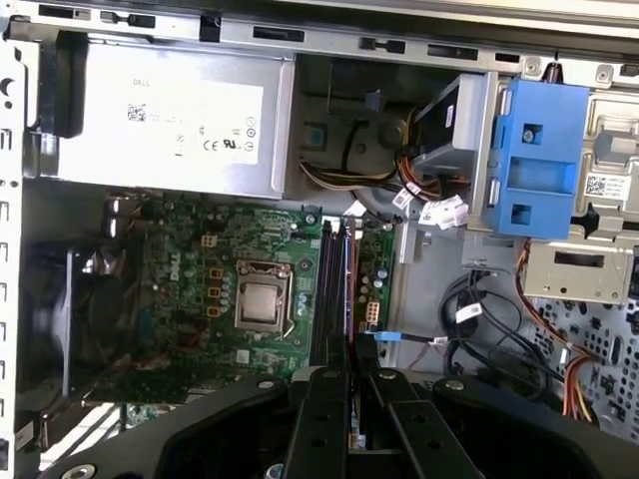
the CPU socket grip opening: 4.9 centimetres
object length the blue drive bracket: 8.1 centimetres
